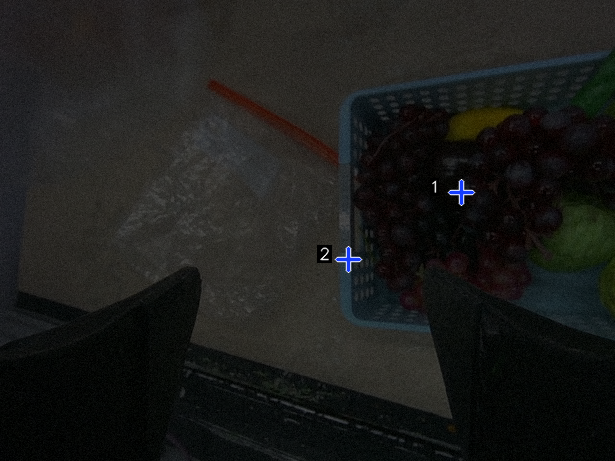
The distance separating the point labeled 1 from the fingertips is 19.6cm.
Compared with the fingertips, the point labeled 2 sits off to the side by 3.2cm to the right.
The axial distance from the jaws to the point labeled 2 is 11.2cm.
